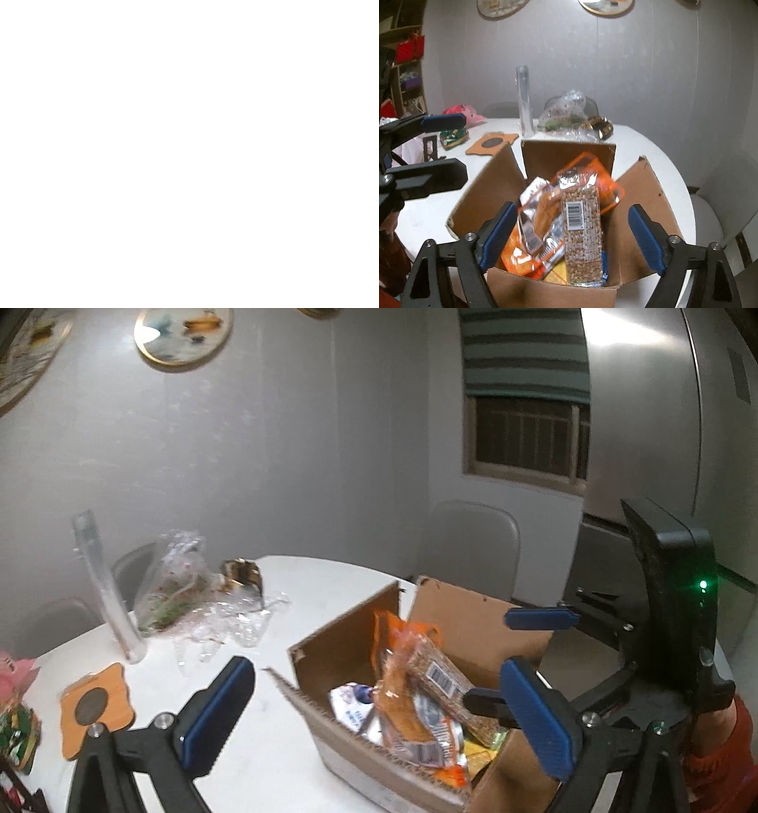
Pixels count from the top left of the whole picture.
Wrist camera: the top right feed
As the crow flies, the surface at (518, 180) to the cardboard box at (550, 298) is 6.8 in.
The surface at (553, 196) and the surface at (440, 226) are 12.5 in apart.
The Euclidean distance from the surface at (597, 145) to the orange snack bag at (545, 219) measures 4.5 in.
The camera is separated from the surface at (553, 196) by 7.7 in.
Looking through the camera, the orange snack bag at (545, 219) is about 7.3 in away.
